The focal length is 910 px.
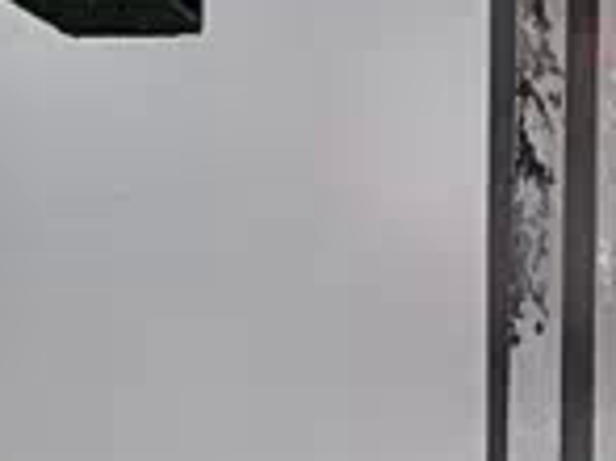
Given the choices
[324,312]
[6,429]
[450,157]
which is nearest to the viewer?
[6,429]

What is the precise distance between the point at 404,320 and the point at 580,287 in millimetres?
2567

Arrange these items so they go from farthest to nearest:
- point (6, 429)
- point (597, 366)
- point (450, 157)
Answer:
point (597, 366)
point (450, 157)
point (6, 429)

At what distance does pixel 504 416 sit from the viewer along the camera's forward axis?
7.925 feet

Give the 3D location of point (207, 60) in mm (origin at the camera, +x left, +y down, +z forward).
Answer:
(40, -71, 412)

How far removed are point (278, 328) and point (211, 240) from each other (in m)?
0.06

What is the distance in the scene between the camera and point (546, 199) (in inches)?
107.46

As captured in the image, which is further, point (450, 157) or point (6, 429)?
point (450, 157)

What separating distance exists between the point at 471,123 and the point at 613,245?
9.344 feet

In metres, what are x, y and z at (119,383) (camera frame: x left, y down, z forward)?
(0.067, 0.058, 0.365)

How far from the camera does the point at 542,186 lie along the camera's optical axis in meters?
2.69

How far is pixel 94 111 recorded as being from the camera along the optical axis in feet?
1.20

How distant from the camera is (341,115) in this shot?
1.600 ft

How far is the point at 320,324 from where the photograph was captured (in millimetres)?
465

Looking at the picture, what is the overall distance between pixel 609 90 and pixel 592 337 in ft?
3.10

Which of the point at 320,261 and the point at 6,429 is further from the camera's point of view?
the point at 320,261

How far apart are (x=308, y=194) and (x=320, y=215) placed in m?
0.01

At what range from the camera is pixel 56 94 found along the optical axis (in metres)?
0.35

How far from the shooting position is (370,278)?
501 mm

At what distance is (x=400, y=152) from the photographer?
0.53 meters

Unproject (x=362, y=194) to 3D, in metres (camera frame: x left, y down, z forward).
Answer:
(-0.030, -0.019, 0.500)

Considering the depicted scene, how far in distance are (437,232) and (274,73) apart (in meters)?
0.17
